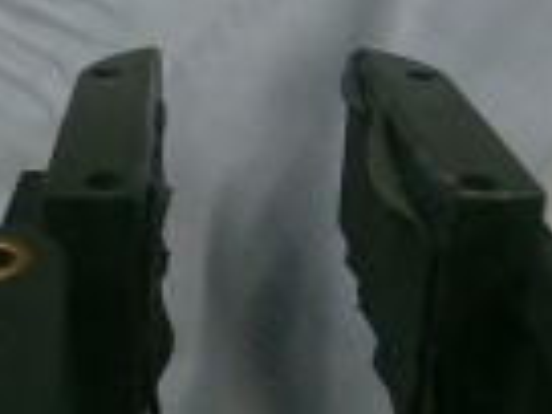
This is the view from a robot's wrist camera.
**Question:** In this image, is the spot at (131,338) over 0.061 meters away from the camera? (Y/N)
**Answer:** Y

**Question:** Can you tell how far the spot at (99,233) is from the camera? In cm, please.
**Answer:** 8.0

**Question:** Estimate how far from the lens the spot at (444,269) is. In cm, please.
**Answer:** 8.2

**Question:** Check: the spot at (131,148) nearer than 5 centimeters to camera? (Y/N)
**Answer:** N

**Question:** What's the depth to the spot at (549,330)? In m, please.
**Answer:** 0.077

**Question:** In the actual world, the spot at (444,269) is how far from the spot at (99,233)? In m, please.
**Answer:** 0.032

